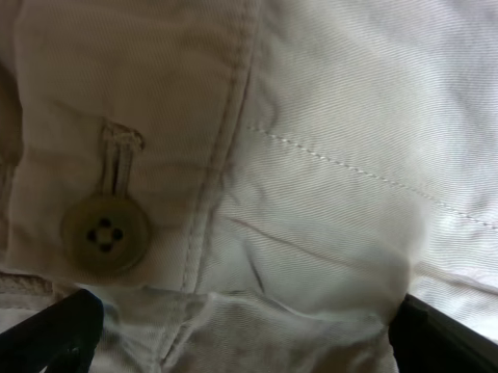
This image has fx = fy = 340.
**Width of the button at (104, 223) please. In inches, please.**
0.9 in

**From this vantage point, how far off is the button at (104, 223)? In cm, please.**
8.7 cm

